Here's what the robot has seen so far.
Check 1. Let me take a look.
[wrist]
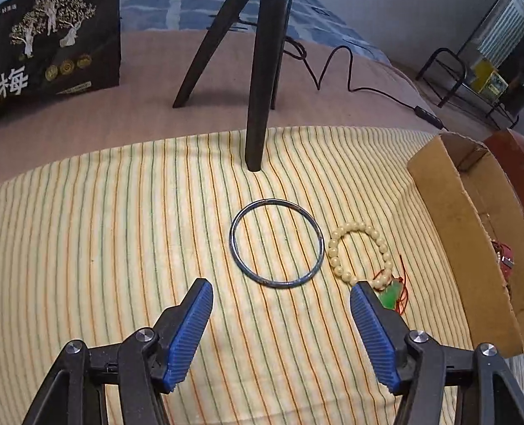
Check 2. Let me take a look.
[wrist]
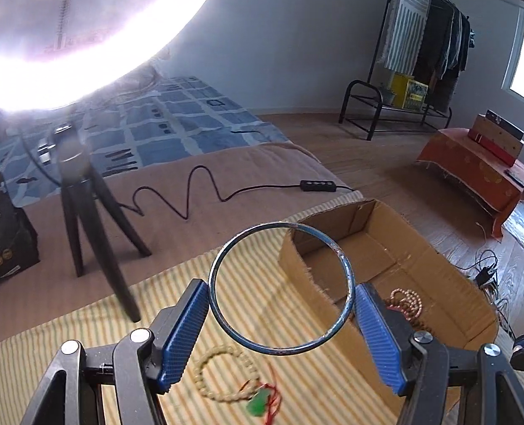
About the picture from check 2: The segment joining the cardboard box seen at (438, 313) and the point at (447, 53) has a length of 214.5 cm.
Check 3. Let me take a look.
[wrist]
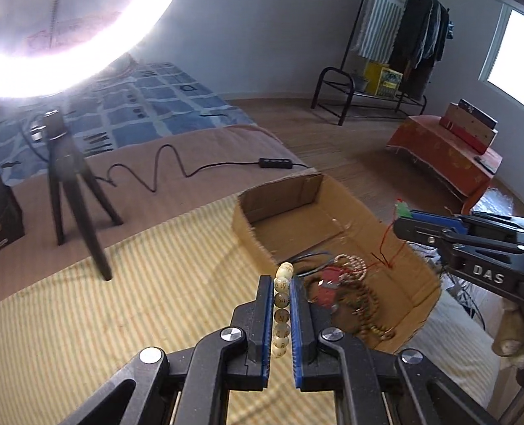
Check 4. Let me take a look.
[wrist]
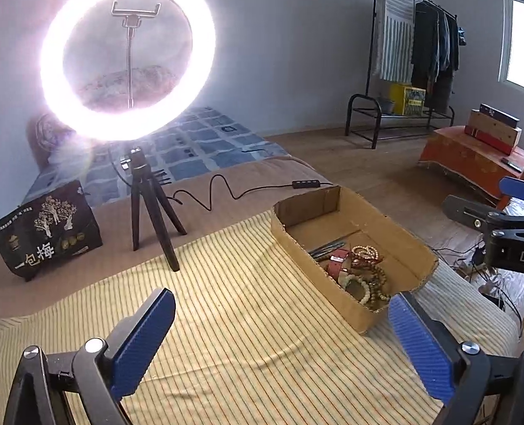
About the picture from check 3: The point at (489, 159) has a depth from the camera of 121.3 cm.
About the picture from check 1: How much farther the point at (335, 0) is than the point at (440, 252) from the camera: 91.3 cm.
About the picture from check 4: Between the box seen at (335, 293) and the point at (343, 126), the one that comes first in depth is the box seen at (335, 293).
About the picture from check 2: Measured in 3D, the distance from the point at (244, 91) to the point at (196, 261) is 154.7 cm.
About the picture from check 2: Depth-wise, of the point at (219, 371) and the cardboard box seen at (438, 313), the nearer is the point at (219, 371).
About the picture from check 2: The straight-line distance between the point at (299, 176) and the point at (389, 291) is 28.1 cm.
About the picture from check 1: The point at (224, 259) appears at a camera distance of 16.8 cm.
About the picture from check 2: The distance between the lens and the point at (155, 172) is 45.8 cm.
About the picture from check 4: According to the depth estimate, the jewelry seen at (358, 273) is 38.8 cm from the camera.
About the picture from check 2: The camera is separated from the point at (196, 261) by 30.6 cm.
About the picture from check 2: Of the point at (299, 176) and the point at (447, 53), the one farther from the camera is the point at (447, 53).
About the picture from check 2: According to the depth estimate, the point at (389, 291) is 29.2 cm from the camera.
